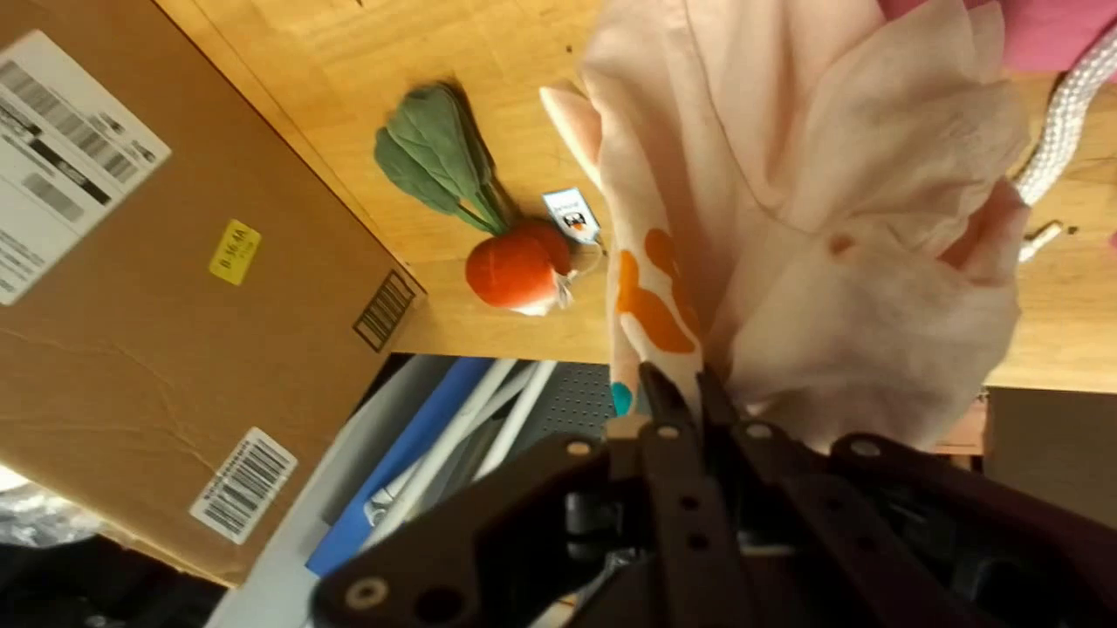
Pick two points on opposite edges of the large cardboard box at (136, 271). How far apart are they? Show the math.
Actual size ≈ 31.1 cm
Opposite edges: (16, 470), (243, 97)
Apparent size = √((243 − 16)² + (470 − 97)²) = 437 px
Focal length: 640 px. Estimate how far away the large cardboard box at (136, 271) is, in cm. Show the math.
Depth = focal length × actual size ÷ apparent size = 640 × 31.1 ÷ 437 = 45.5 cm
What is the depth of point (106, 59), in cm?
44.6
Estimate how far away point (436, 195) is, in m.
0.48
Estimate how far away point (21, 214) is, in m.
0.40
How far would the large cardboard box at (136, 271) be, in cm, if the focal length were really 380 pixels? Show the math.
Depth = focal length × actual size ÷ apparent size = 380 × 31.1 ÷ 437 = 27.0 cm
